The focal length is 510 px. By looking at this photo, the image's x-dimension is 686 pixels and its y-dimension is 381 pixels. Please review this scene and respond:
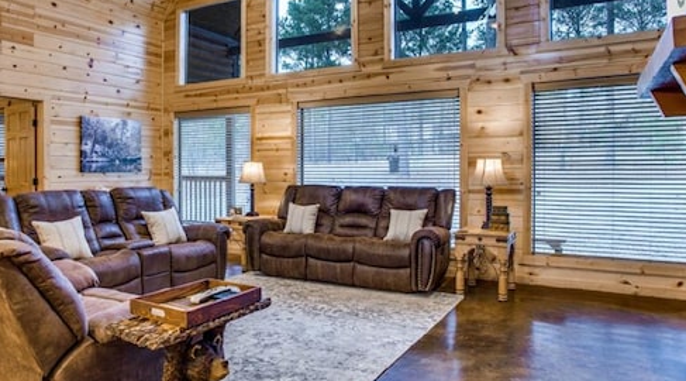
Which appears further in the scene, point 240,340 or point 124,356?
point 240,340

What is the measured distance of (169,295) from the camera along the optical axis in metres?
2.17

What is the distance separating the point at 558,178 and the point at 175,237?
3836 millimetres

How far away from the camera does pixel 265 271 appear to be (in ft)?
17.9

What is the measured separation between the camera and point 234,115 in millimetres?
6956

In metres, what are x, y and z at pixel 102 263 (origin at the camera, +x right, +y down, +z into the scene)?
(-1.96, 0.59, 4.04)

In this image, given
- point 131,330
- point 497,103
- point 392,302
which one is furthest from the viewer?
point 497,103

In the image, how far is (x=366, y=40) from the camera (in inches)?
238

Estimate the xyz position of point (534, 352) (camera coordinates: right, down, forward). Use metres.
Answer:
(1.22, 1.03, 3.44)

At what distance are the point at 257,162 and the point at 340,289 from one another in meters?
2.11

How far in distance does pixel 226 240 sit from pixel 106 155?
8.68 feet

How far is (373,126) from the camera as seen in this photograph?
606cm

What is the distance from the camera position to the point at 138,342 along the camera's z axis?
1753mm

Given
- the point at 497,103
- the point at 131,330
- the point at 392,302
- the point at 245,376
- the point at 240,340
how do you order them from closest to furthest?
the point at 131,330 → the point at 245,376 → the point at 240,340 → the point at 392,302 → the point at 497,103

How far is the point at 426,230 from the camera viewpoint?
15.9 feet

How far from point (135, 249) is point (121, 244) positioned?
199 millimetres

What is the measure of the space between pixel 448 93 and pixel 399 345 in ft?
10.1

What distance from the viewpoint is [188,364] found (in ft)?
6.31

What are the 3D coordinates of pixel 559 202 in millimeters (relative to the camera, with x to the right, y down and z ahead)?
(2141, 113, 5268)

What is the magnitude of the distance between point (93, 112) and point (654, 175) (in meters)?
6.35

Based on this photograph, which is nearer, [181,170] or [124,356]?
[124,356]

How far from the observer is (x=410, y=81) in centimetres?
580
